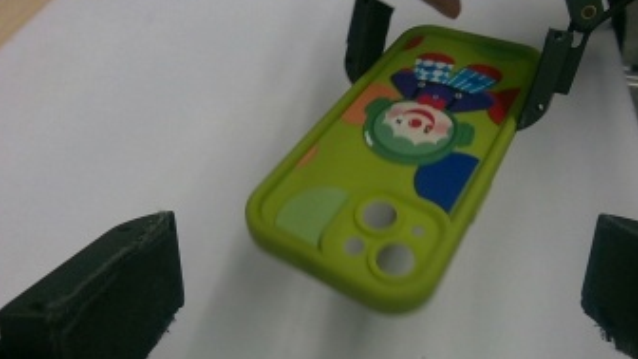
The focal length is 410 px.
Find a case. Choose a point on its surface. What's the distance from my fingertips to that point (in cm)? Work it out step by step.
Where the fingertips would meet: pixel (380, 226), depth ≈ 11.4 cm
Case: pixel (390, 162), depth ≈ 16.9 cm
Ahead = object depth − fingertip depth = 16.9 − 11.4 = 5.5 cm
Right of the fingertips ≈ 0.9 cm
Down from the fingertips ≈ -2.3 cm
Distance = √(ahead² + right² + down²) = √(5.5² + 0.9² + (-2.3)²) = 6.0 cm
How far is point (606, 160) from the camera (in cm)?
26.4
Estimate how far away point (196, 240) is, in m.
0.23
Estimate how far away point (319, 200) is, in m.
0.16
